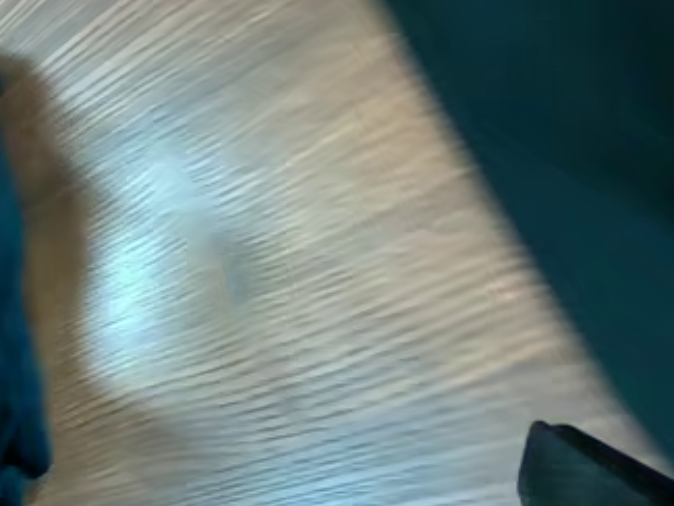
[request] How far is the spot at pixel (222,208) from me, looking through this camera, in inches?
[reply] ~7.9 in
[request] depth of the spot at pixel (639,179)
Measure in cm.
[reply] ~15.9 cm
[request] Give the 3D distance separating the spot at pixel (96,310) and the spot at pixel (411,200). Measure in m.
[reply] ~0.115 m
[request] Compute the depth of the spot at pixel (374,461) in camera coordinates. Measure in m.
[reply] ~0.207 m
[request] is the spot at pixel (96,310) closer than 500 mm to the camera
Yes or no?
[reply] Yes
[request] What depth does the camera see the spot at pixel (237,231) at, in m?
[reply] ~0.201 m
